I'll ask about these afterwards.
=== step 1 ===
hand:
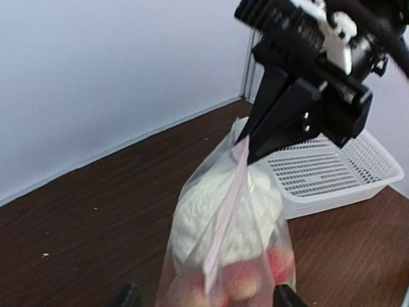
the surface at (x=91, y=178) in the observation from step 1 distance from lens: 57.0 centimeters
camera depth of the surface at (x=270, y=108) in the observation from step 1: 19.3 centimeters
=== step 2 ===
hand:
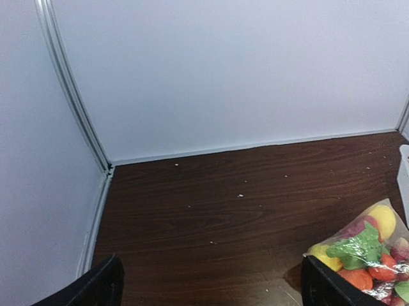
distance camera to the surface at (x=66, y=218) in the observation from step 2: 41.5 centimeters
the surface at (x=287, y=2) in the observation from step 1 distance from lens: 11.4 centimeters
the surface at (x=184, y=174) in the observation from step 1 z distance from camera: 60.8 centimeters
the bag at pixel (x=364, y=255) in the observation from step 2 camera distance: 23.8 centimeters
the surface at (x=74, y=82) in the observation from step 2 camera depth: 48.7 centimeters
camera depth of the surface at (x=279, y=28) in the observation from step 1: 11.7 centimeters
